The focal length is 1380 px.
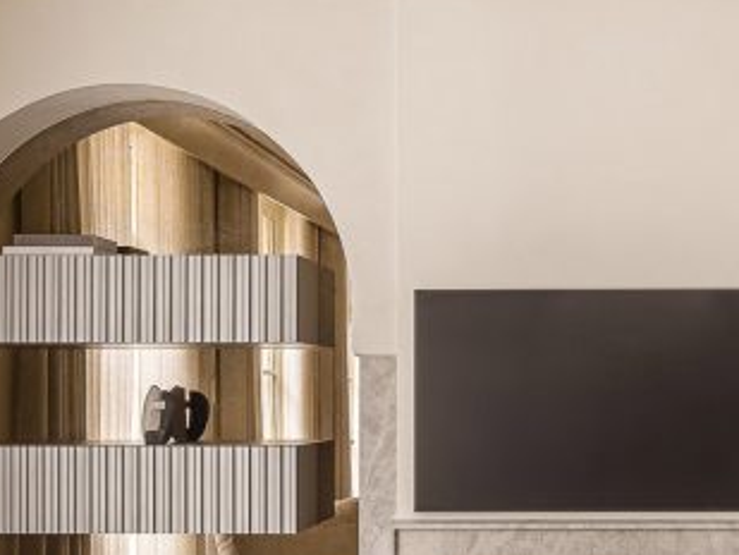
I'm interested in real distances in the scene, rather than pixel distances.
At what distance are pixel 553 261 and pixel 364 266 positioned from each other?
616mm

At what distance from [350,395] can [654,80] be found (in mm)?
5536

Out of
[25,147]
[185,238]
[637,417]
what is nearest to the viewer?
[637,417]

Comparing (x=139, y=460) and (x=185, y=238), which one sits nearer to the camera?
(x=139, y=460)

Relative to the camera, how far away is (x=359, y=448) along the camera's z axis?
4.50 metres

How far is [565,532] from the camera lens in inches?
167

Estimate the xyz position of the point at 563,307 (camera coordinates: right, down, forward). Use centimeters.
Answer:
(61, 9, 436)

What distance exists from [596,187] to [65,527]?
6.81ft

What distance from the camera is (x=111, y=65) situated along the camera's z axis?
4808 mm

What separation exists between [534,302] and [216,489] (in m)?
1.22

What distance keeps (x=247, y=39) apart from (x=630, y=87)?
1260 mm

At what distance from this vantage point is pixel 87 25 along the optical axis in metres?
4.86

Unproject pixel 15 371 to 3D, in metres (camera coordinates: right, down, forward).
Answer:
(-1.39, 0.39, 5.84)

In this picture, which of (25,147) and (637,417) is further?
(25,147)

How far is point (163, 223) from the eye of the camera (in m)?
7.17

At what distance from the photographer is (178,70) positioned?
4.77m

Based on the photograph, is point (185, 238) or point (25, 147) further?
point (185, 238)

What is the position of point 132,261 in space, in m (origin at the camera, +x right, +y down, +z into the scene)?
(-0.76, -0.04, 4.76)

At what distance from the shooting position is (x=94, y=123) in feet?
17.0

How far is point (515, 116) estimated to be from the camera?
4510 millimetres

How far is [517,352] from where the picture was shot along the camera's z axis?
14.3ft

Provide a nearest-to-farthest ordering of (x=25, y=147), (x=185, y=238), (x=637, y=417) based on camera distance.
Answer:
(x=637, y=417) < (x=25, y=147) < (x=185, y=238)

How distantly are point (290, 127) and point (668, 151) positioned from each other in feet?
4.04
